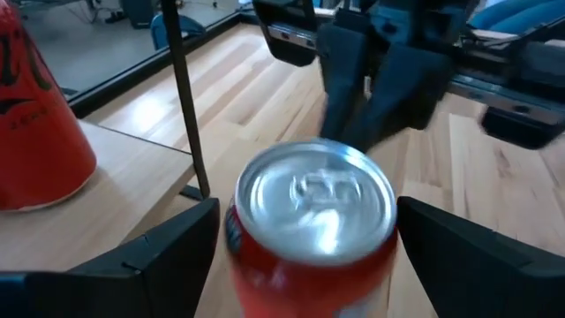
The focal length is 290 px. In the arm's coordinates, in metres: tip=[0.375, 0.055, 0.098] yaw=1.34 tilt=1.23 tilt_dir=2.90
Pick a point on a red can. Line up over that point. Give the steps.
Red can: pixel (48, 159)
Spot straight below the gripper: (310, 211)
Error right in the image ~ -0.147 m
Error up in the image ~ 0.054 m
Image right, in the arm's axes = (cos(yaw), sin(yaw)) = (cos(1.34), sin(1.34)) = (0.229, 0.973)
Image up, in the arm's axes = (-sin(yaw), cos(yaw)) = (-0.973, 0.229)
Move = error right * image right + error up * image up = -0.147 * (0.229, 0.973) + 0.054 * (-0.973, 0.229) = (-0.086, -0.131) m
Target = tip + move = (0.375, 0.055) + (-0.086, -0.131) = (0.289, -0.076) m
Distance to move = sqrt((-0.086)**2 + (-0.131)**2) = 0.157 m
Lined up before the move (within 0.02 m)? 0.157 >= 0.02, so no
